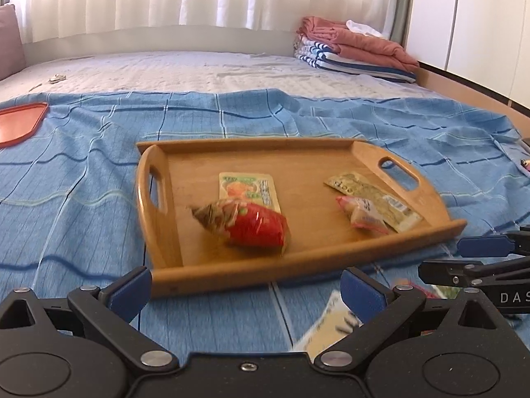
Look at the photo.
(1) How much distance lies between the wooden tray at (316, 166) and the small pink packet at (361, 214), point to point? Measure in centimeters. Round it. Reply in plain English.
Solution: Straight-line distance, the wooden tray at (316, 166) to the small pink packet at (361, 214): 14 centimeters.
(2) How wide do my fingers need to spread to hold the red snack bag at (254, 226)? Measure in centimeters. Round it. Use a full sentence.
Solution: The breadth of the red snack bag at (254, 226) is about 4 centimeters.
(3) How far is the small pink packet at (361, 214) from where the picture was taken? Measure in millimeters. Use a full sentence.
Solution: The depth of the small pink packet at (361, 214) is 295 millimeters.
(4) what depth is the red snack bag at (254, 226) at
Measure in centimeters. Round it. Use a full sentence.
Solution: From where the picture was taken, the red snack bag at (254, 226) is about 24 centimeters away.
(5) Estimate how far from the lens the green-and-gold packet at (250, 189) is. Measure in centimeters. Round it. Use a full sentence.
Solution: The green-and-gold packet at (250, 189) appears at a camera distance of 35 centimeters.
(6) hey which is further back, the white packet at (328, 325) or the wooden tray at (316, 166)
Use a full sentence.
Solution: Between the wooden tray at (316, 166) and the white packet at (328, 325), the one that lies farther from the camera is the wooden tray.
